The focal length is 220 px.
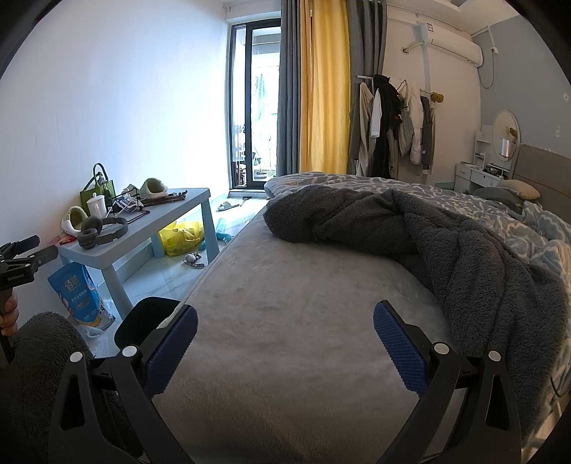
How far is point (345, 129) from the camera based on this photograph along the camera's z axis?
1778 mm

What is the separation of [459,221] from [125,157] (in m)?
1.526

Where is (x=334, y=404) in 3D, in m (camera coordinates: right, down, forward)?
(0.057, 0.188, 0.197)

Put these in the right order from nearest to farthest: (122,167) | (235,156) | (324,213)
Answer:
(324,213)
(122,167)
(235,156)

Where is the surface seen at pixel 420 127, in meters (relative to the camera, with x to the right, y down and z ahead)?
(1.239, -1.039, 1.521)

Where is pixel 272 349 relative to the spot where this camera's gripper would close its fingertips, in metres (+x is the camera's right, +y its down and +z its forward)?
(-0.019, 0.107, 0.138)

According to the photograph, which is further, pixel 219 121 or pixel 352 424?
pixel 219 121

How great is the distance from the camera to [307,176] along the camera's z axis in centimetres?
110.2

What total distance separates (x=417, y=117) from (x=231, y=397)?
7.284 ft

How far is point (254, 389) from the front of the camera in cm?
21.5

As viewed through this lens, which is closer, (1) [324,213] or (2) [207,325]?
(2) [207,325]

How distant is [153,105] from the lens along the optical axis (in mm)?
1070

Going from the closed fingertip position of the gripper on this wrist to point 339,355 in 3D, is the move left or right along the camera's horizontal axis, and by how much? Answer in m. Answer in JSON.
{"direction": "right", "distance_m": 0.071}

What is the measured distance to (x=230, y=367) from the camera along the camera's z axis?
240 mm

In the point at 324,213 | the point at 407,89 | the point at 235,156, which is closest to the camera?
the point at 324,213

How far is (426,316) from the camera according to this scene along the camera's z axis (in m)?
0.317

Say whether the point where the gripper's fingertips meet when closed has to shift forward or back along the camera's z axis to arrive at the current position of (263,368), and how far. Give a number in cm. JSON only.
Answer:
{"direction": "forward", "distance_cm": 11.1}

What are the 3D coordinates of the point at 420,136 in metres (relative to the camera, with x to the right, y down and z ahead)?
(1.251, -0.970, 1.567)

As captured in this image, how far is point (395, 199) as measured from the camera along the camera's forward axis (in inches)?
19.91

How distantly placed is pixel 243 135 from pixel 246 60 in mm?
995

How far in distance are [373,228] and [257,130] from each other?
2.282 meters

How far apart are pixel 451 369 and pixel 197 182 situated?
2101mm

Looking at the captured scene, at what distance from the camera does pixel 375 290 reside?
394mm

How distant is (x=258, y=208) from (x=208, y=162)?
0.703m

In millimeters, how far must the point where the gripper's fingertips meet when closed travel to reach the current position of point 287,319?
207

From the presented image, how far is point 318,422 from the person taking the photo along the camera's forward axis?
0.182 m

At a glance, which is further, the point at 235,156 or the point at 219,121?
the point at 235,156
